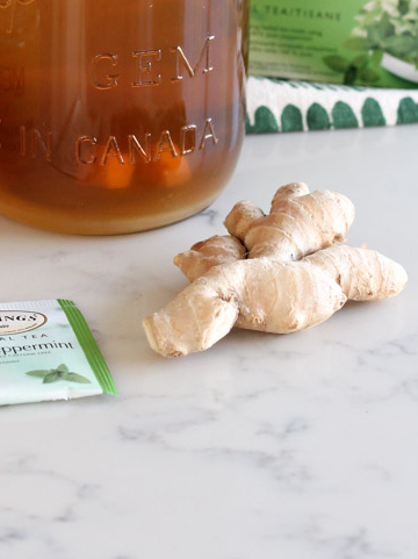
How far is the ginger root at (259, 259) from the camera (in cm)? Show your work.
Endpoints: (154, 352), (395, 262)
Real span ~ 9.6 cm
Span in pixels = sqrt((395 - 154)**2 + (352 - 262)**2) = 257 px
Focal length ~ 2720 px
Depth = focal length * real span / span in pixels = 2720 * 9.6 / 257 = 101.6 cm
